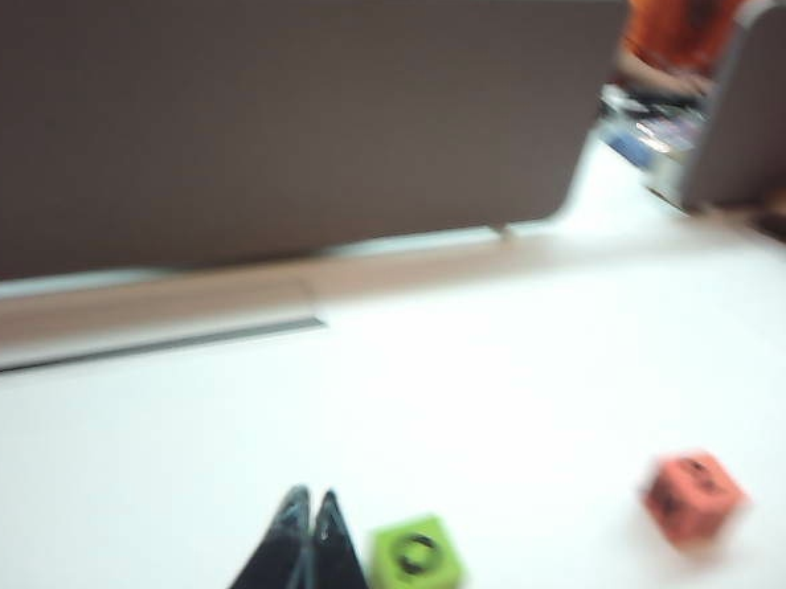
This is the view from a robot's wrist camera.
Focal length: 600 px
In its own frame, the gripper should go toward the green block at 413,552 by 34 mm right and 285 mm down.
